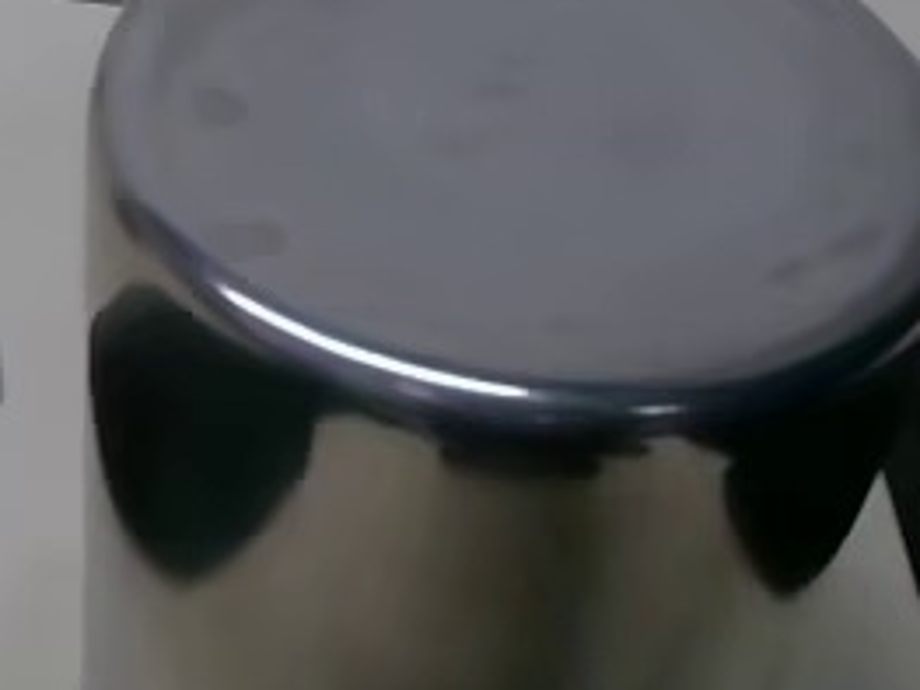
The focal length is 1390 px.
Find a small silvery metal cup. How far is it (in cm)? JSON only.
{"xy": [526, 218], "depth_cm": 7.1}
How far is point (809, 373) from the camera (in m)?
0.07
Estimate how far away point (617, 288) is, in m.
0.07
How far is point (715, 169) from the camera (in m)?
0.07
